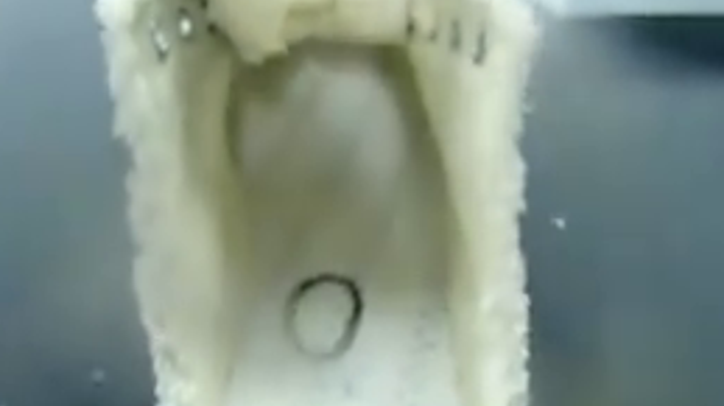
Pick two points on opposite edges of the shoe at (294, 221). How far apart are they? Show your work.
Real span ≈ 7.9 cm
Endpoints: (134, 242), (522, 192)
Span in pixels = √((522 − 134)² + (242 − 192)²) = 391 px
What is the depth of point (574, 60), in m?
0.310
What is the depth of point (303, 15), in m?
0.189
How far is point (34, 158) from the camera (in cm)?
23.0
